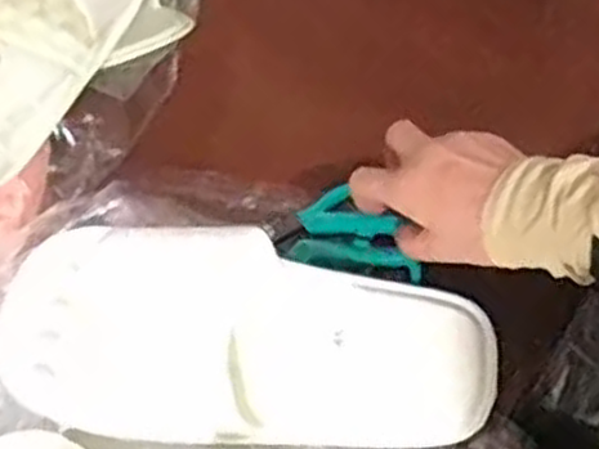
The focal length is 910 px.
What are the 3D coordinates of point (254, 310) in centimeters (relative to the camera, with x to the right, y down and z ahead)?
(-2.4, 4.7, 53.2)

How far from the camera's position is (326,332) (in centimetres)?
53.5

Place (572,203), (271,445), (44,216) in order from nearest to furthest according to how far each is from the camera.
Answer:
(572,203), (271,445), (44,216)

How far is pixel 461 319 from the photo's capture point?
1.747 ft

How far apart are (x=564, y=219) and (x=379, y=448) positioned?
166mm

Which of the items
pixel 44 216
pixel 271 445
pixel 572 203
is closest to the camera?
pixel 572 203

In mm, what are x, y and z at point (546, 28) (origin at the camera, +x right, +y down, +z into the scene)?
(185, -146, 659)

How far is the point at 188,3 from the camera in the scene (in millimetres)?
681

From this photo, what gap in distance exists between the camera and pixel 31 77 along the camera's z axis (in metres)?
0.585

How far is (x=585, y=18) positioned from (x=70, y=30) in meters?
0.360

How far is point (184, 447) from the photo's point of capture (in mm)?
534

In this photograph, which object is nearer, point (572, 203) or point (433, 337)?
point (572, 203)

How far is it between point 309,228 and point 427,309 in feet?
0.317

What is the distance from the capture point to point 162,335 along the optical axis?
0.537 metres

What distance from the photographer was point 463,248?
1.661ft

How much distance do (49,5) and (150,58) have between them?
0.071m

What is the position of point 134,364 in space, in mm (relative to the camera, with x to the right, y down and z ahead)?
(-88, 76, 535)

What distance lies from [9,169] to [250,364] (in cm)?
17.7

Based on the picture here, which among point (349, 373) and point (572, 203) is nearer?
point (572, 203)

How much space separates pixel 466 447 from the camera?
0.517 metres

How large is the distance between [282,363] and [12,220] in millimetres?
188

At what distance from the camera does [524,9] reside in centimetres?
66.6

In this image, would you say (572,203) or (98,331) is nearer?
(572,203)
